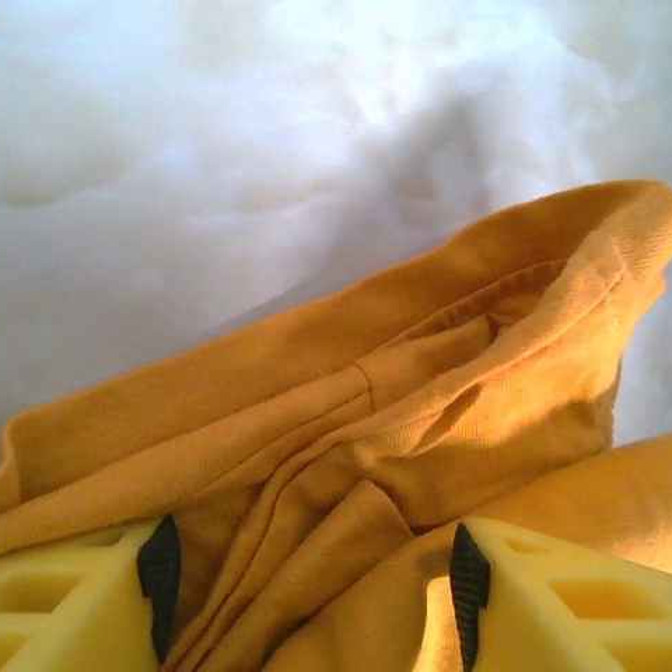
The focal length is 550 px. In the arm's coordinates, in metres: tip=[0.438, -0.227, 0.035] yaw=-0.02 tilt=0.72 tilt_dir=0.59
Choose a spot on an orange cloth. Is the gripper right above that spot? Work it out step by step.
Orange cloth: pixel (315, 447)
Spot straight below the gripper: (316, 541)
Offset right in the picture ≈ 0.002 m
Offset up in the picture ≈ 0.015 m
Picture right, in the arm's axes = (cos(yaw), sin(yaw)) = (cos(-0.02), sin(-0.02)) = (1.000, -0.020)
Picture up, in the arm's axes = (-sin(yaw), cos(yaw)) = (0.020, 1.000)
Move = offset right × picture right + offset up × picture up = 0.002 × (1.000, -0.020) + 0.015 × (0.020, 1.000) = (0.002, 0.015) m
New position = tip + move = (0.438, -0.227) + (0.002, 0.015) = (0.440, -0.212) m
Distance to move = √(0.002² + 0.015²) = 0.015 m
Lined up (within 0.02 m)? 0.015 < 0.02, so yes
